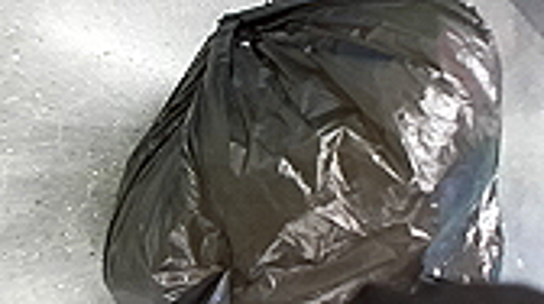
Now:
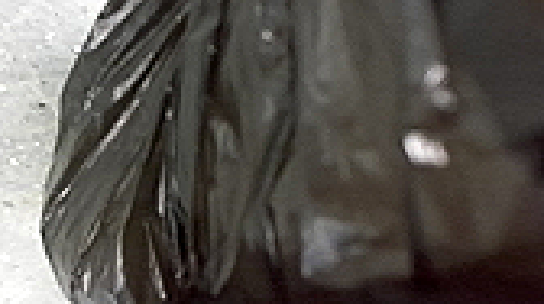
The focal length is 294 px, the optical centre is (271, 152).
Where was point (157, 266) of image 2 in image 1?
out of view
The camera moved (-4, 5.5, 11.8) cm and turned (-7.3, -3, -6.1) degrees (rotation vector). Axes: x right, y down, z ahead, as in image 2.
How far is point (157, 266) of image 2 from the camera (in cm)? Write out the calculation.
In image 1: out of view, so can't triangulate
Depth by eye ≈ 13.1 cm
